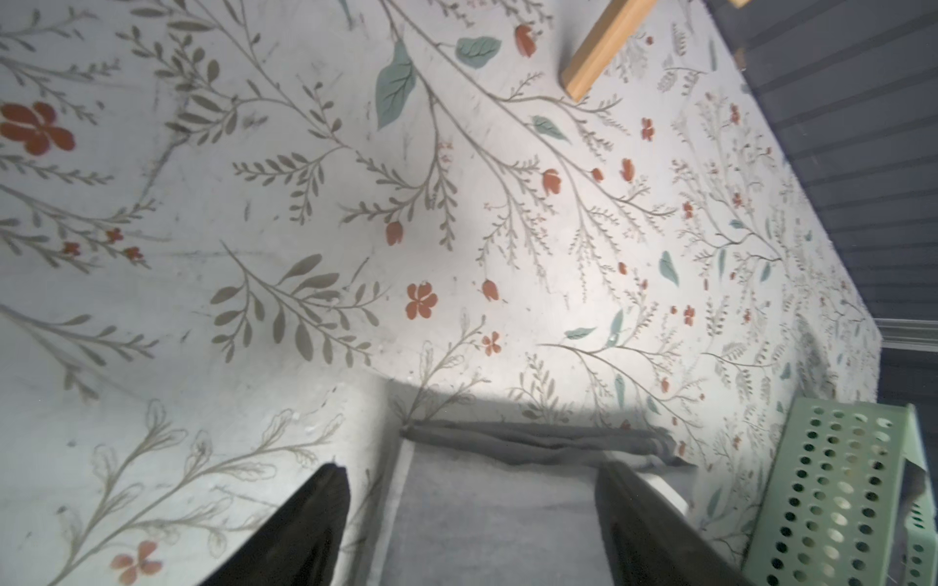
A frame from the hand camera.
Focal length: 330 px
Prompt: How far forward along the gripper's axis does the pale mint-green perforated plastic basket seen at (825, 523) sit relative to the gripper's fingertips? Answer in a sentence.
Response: The approach depth from the fingertips to the pale mint-green perforated plastic basket seen at (825, 523) is about 4.4 in.

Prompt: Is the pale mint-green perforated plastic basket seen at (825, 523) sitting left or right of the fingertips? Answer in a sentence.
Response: The lateral correction needed for the pale mint-green perforated plastic basket seen at (825, 523) is to the right.

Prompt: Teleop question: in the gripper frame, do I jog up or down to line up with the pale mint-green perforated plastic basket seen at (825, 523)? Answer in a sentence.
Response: For pointing at the pale mint-green perforated plastic basket seen at (825, 523), the required vertical shift in the gripper's frame is down.

